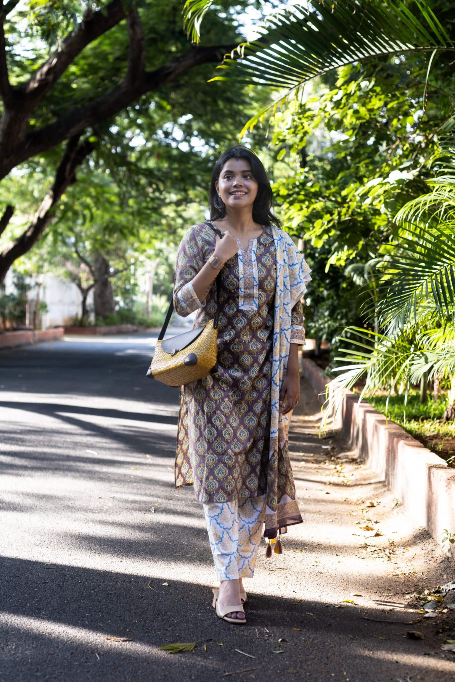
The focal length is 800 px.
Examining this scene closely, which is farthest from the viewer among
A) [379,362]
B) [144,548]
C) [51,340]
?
[51,340]

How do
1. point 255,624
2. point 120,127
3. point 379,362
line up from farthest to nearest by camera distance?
point 120,127 → point 379,362 → point 255,624

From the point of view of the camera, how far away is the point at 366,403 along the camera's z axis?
7.44 metres

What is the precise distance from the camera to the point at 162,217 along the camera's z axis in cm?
2392

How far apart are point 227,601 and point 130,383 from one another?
29.6ft

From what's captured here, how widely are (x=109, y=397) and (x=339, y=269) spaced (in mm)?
3697

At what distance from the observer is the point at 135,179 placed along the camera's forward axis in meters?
19.1

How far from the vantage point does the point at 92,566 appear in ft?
12.1

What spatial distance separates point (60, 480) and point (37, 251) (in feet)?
108

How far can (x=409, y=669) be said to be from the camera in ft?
8.96

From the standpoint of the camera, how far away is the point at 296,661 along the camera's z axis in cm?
277

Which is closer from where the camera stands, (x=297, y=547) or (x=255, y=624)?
(x=255, y=624)

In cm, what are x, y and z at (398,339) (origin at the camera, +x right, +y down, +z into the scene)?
(117, -1, 548)

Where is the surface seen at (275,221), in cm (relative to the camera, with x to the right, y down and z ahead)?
(22, -54, 362)

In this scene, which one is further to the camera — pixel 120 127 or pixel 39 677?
pixel 120 127

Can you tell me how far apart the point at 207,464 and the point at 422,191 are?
12.7 feet

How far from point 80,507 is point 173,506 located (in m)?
0.59

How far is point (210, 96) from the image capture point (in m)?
15.8

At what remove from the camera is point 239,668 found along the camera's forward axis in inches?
106

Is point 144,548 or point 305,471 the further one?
point 305,471

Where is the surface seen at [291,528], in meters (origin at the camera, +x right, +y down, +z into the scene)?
(0.36, 1.08, 4.60)

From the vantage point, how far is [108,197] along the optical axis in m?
21.0

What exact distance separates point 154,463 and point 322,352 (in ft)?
27.4
